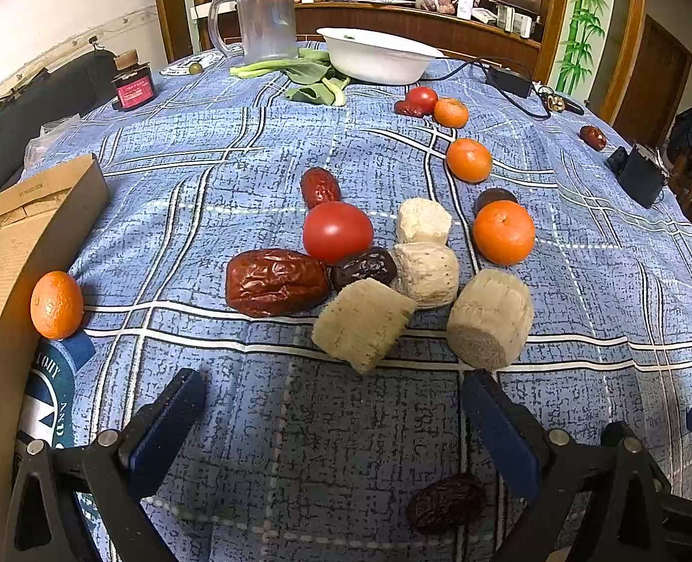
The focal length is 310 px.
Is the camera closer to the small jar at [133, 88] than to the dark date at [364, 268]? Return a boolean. False
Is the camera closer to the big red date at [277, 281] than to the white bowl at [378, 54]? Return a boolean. True
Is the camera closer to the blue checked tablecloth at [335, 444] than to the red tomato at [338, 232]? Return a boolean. True
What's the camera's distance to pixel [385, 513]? Looks like 8.2 centimetres.
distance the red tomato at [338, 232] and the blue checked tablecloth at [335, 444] Looks like 8.6 centimetres.
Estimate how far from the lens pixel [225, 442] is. The depth is 9.4 centimetres.
